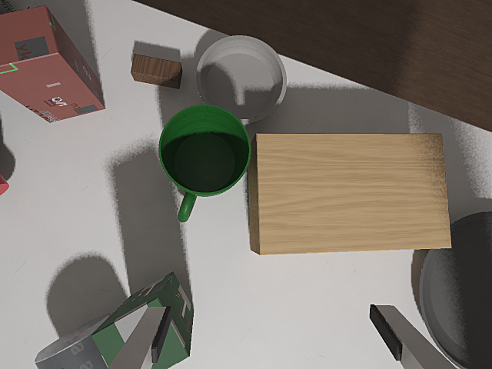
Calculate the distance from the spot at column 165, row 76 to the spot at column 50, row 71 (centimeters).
~12.3 centimeters

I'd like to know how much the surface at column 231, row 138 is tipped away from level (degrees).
~81°

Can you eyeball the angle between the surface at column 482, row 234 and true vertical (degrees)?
~89°

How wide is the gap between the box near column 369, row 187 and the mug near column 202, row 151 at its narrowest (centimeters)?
~0.7 centimeters

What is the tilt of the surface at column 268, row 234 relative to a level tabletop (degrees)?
~0°

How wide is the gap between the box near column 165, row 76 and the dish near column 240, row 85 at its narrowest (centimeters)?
~1.8 centimeters

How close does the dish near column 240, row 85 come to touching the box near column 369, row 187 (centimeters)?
~2.1 centimeters

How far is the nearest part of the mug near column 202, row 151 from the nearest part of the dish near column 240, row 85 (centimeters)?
~0.7 centimeters

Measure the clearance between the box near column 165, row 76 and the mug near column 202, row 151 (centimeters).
~4.9 centimeters

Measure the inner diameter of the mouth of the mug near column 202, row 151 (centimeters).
~8.1 centimeters

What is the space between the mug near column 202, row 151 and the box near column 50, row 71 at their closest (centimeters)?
~8.2 centimeters

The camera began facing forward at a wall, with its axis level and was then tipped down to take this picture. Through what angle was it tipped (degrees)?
~81°

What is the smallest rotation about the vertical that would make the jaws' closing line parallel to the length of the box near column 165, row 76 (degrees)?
~9°

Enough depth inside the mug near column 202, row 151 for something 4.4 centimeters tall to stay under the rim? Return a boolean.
true

